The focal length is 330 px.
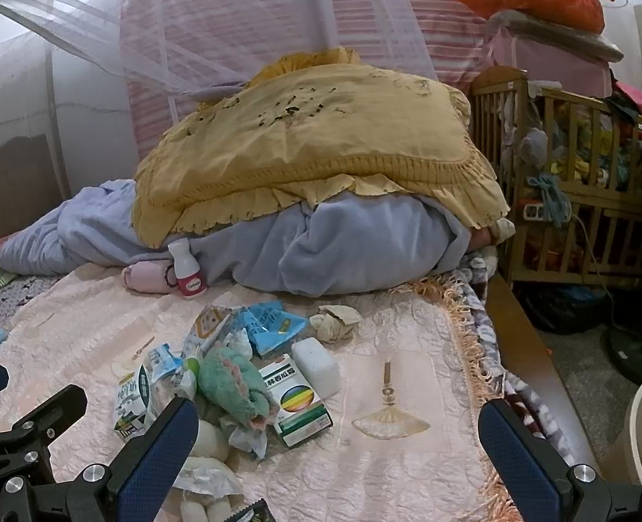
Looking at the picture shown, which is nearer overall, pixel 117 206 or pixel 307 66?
pixel 307 66

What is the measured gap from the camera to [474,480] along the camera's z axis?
0.197 meters

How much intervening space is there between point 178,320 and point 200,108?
1.587 feet

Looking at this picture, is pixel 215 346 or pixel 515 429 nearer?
pixel 515 429

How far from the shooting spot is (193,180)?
0.538 meters

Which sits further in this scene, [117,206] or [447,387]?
[117,206]

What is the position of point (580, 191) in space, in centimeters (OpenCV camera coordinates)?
(78.4, -24.6, 78.2)

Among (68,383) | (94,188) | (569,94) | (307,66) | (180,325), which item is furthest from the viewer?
(94,188)

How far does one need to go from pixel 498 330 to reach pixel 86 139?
223.3 cm

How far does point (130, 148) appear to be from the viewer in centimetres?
159.5

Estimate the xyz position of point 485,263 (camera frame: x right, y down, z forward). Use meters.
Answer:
(0.261, -0.002, 0.486)

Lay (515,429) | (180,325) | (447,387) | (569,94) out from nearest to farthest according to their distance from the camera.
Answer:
(515,429) → (447,387) → (180,325) → (569,94)

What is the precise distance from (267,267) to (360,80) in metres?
0.367

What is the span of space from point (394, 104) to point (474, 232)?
23.9cm

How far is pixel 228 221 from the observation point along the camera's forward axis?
53.2 cm

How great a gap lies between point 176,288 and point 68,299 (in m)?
0.319

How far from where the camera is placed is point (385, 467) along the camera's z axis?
0.756 feet

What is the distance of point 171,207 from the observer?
0.586 metres

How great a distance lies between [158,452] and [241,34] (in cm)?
71.3

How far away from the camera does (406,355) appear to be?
0.353 metres

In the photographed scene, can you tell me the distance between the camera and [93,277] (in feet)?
2.394

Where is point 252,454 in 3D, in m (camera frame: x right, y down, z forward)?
(-0.065, 0.177, 0.267)

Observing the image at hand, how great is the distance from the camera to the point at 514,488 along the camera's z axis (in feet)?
0.213
